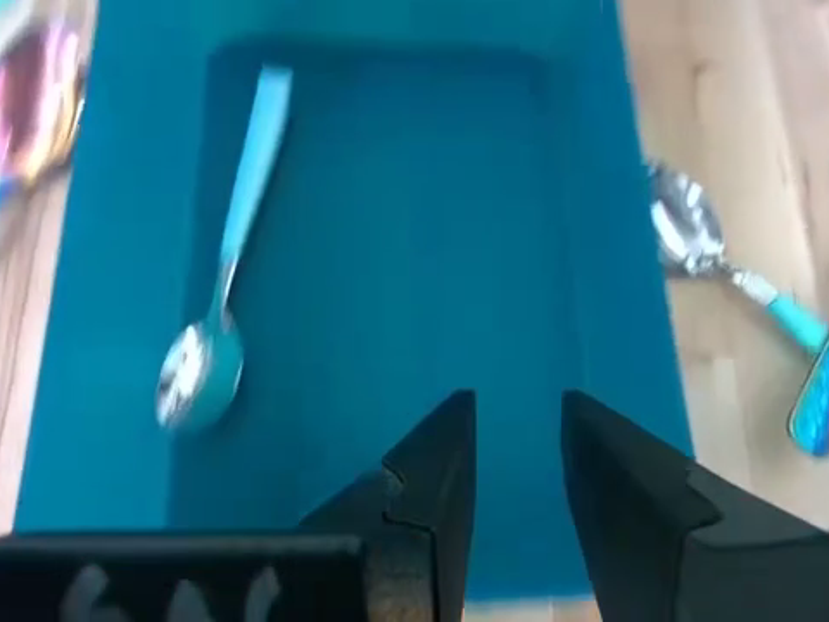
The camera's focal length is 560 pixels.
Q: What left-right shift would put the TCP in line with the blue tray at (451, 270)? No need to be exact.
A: left 0.02m
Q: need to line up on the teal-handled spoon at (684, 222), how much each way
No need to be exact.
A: right 0.08m; up 0.01m
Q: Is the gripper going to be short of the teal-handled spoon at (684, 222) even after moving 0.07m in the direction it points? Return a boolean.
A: true
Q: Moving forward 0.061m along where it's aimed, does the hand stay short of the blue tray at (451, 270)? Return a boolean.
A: true
